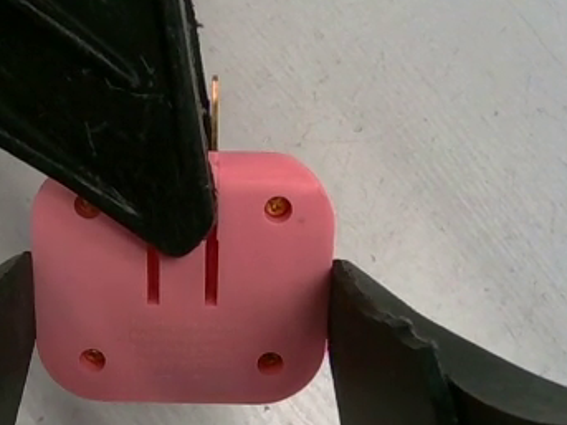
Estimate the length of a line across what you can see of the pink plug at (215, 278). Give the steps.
Real size ≈ 6.4 cm
Edge pixels: (35, 278), (329, 278)
Size in pixels = 329 − 35 = 294 px
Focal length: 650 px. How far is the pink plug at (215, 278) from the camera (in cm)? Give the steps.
Depth = focal length × real size ÷ size in pixels = 650 × 6.4 ÷ 294 = 14.1 cm
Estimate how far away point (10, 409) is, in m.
0.13
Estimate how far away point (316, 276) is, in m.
0.14
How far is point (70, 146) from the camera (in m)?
0.12
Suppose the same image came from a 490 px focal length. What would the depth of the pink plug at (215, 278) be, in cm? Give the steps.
Depth = focal length × real size ÷ size in pixels = 490 × 6.4 ÷ 294 = 10.7 cm
